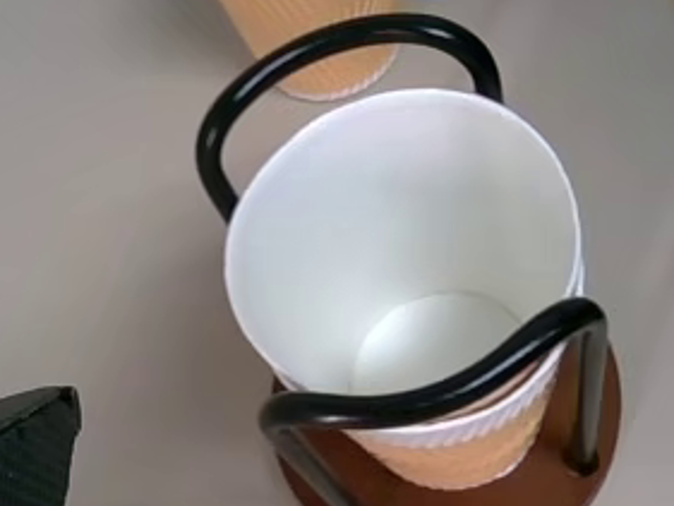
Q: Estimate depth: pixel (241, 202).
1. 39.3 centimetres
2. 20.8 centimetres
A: 2.
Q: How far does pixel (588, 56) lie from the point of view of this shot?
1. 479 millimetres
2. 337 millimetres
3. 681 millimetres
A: 2.
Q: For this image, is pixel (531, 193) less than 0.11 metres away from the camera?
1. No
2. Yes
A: 1.
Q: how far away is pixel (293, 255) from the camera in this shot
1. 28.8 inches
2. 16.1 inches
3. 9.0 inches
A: 3.
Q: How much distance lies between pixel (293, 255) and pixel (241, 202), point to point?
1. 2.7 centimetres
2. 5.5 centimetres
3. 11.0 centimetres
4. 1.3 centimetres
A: 1.
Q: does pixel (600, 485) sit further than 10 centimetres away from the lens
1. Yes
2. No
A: 1.
